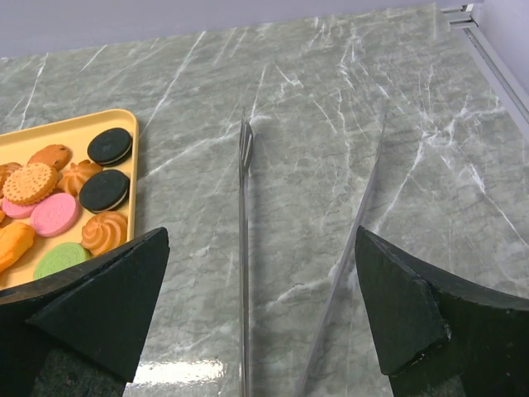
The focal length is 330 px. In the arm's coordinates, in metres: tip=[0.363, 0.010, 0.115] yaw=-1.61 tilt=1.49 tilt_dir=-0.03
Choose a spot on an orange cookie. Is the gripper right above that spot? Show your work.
Orange cookie: pixel (55, 156)
Where the gripper would land: (283, 307)
Offset right in the image ~ -0.236 m
Offset up in the image ~ 0.157 m
Image right, in the arm's axes = (cos(yaw), sin(yaw)) = (cos(-1.61), sin(-1.61)) = (-0.039, -0.999)
Image up, in the arm's axes = (-sin(yaw), cos(yaw)) = (0.999, -0.039)
Move = offset right * image right + offset up * image up = -0.236 * (-0.039, -0.999) + 0.157 * (0.999, -0.039) = (0.166, 0.230) m
New position = tip + move = (0.363, 0.010) + (0.166, 0.230) = (0.529, 0.240) m
Distance to move = sqrt(0.166**2 + 0.230**2) = 0.284 m
Lined up (within 0.02 m)? 0.284 >= 0.02, so no
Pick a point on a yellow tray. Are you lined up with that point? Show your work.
Yellow tray: pixel (74, 132)
Where the gripper would land: (283, 307)
Offset right in the image ~ -0.237 m
Offset up in the image ~ 0.200 m
Image right, in the arm's axes = (cos(yaw), sin(yaw)) = (cos(-1.61), sin(-1.61)) = (-0.039, -0.999)
Image up, in the arm's axes = (-sin(yaw), cos(yaw)) = (0.999, -0.039)
Move = offset right * image right + offset up * image up = -0.237 * (-0.039, -0.999) + 0.200 * (0.999, -0.039) = (0.209, 0.229) m
New position = tip + move = (0.363, 0.010) + (0.209, 0.229) = (0.572, 0.239) m
Distance to move = sqrt(0.209**2 + 0.229**2) = 0.310 m
Lined up (within 0.02 m)? 0.310 >= 0.02, so no
